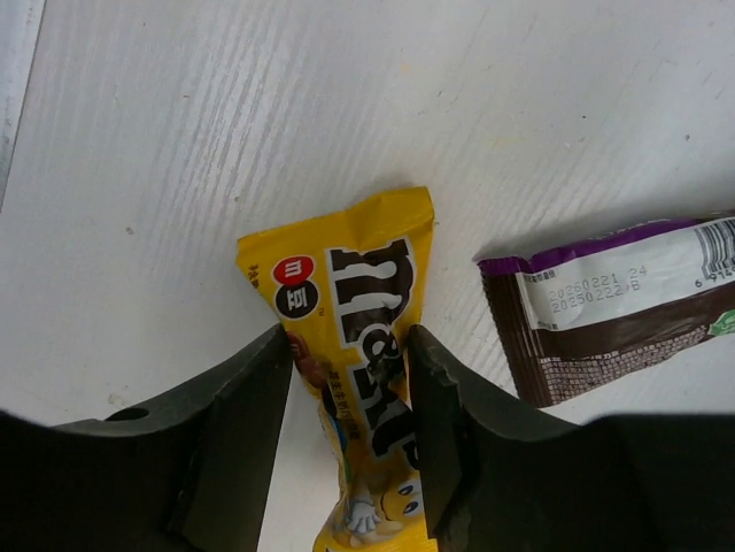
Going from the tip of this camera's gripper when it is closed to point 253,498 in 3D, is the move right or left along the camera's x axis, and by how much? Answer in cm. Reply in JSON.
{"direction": "left", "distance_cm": 1.9}

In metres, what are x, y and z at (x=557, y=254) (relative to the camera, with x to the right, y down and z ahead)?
(0.060, -0.009, 0.143)

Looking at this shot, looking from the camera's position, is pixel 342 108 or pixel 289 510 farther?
pixel 289 510

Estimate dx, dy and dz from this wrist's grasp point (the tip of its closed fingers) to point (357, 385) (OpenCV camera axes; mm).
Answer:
(3, 13, -19)

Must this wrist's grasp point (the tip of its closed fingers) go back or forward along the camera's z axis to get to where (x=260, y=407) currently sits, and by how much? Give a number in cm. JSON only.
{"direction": "back", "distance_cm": 4.8}

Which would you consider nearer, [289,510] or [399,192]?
[399,192]

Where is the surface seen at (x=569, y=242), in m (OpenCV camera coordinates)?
(0.069, -0.014, 0.154)

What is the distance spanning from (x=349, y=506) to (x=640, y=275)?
11.4 centimetres

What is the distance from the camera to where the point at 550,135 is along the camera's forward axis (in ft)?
0.473

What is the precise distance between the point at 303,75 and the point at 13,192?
0.102m

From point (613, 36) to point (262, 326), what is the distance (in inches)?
5.79

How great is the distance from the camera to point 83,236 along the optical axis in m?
0.150

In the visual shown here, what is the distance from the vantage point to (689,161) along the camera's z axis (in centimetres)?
14.8

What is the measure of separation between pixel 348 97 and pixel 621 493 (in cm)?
13.2

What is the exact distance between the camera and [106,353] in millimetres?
163

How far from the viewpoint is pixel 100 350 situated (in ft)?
0.533

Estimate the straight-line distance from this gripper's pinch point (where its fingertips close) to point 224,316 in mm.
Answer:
46

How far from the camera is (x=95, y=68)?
0.135 metres

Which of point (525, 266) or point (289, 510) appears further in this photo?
point (289, 510)

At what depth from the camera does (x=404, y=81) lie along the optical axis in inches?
5.44

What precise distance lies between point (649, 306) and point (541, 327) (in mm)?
33

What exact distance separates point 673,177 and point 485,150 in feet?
0.214

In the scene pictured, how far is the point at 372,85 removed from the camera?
138mm

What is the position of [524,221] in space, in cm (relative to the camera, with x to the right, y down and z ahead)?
(5.3, -2.1, 15.2)

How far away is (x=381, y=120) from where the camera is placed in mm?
141
